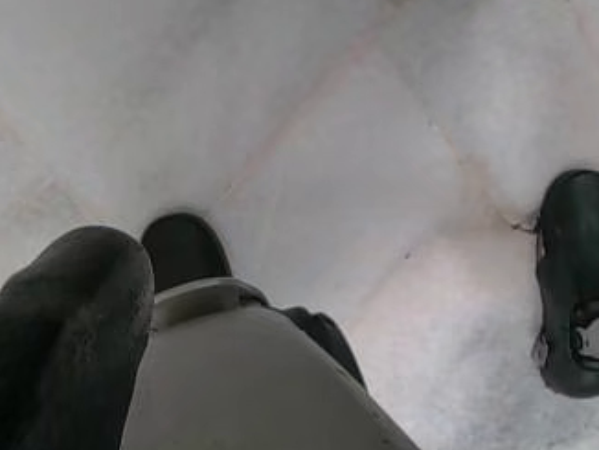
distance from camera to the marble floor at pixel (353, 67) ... 58.5 cm
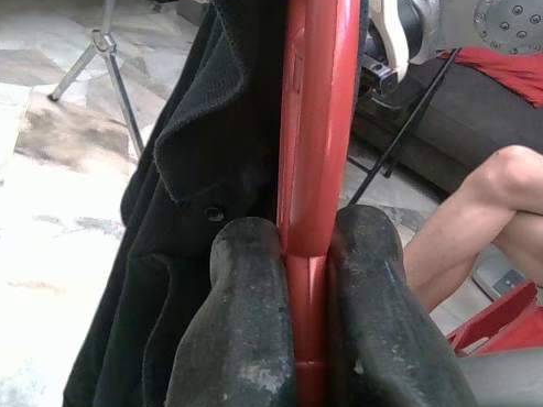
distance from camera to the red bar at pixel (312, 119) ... 7.4 cm
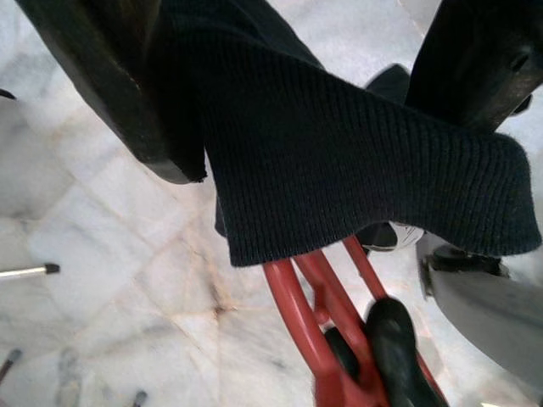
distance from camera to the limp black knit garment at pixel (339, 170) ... 7.3 cm
